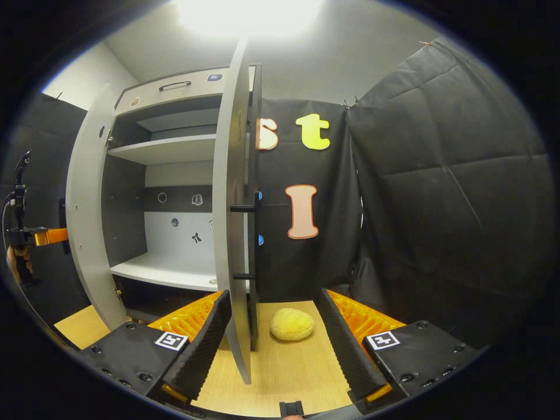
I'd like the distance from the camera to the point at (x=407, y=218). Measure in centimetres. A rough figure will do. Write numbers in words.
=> Fifty-seven centimetres.
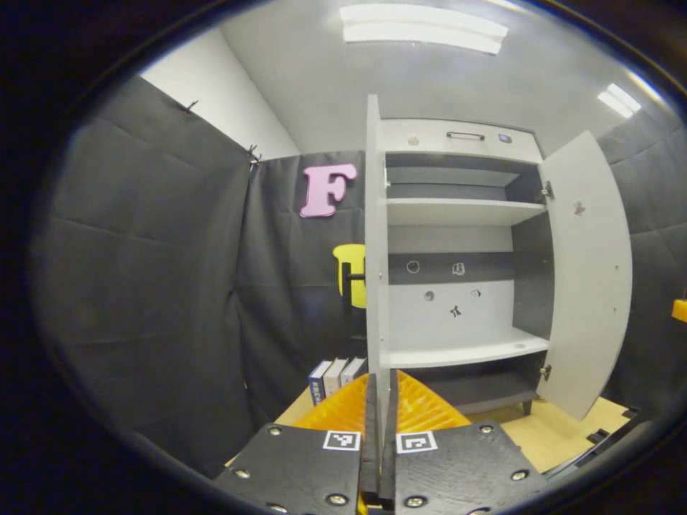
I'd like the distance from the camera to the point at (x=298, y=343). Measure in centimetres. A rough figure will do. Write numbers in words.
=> One hundred fourteen centimetres.
